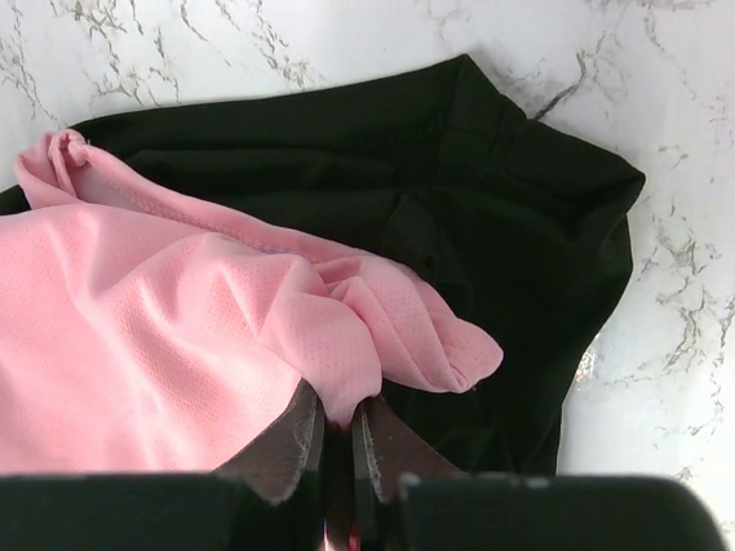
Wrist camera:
Bucketing x into two bins where bin 0 is the right half, which does the part of the pink cloth near <136, 323> fall in, column 0 or column 1? column 1
To slide the pink cloth near <136, 323> toward the centre of the photo, which side of it should I push, right or left? left
